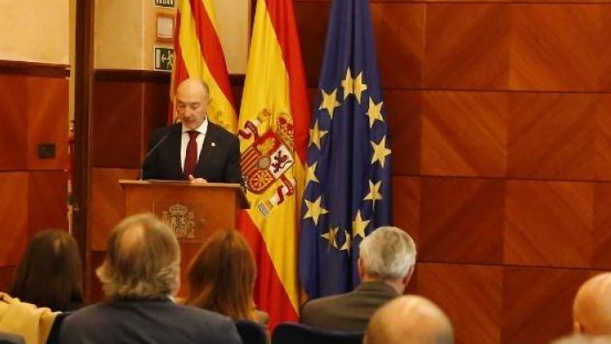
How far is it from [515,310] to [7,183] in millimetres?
3370

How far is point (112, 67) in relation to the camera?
1118 cm

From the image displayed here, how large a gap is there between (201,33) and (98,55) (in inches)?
31.1

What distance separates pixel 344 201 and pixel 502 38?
1.47 m

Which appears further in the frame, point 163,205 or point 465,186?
point 465,186

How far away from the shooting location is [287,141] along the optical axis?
10836mm

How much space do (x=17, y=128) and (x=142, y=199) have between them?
4.15ft

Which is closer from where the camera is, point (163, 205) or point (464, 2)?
point (163, 205)

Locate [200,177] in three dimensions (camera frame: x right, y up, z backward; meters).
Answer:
(-0.63, -0.04, -9.96)

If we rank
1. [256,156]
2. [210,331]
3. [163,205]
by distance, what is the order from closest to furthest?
[210,331] → [163,205] → [256,156]

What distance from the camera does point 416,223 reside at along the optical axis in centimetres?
1105

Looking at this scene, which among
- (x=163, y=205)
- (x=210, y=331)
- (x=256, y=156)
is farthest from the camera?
(x=256, y=156)

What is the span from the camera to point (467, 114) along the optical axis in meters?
10.9

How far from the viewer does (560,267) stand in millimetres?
10732

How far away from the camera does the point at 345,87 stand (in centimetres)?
1079

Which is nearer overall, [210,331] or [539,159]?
[210,331]

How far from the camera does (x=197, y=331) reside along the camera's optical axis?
505 cm

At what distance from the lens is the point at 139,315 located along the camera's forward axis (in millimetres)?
5129

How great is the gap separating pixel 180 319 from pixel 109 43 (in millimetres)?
6289

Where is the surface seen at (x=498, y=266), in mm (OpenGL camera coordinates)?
(1265, -617, -10834)

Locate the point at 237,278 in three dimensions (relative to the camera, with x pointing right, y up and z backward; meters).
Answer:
(-0.24, -0.38, -5.82)

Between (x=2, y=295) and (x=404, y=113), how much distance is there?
5.46 m

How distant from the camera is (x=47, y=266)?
19.0 ft
